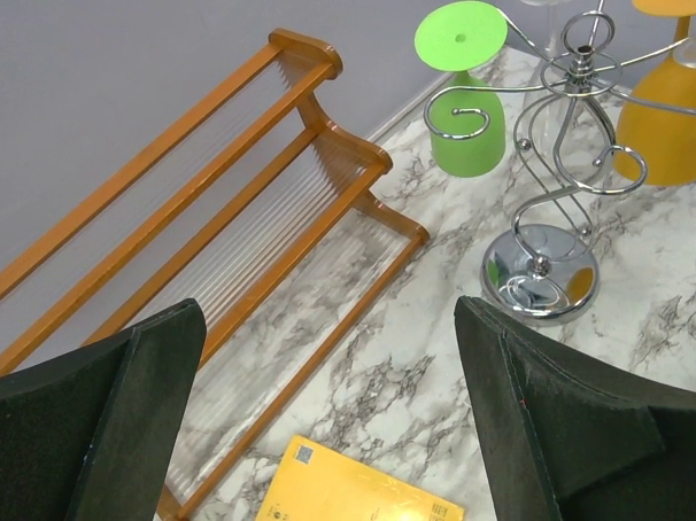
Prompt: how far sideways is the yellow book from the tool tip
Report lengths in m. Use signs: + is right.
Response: -0.029

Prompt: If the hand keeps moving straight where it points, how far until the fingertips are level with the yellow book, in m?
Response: 0.043

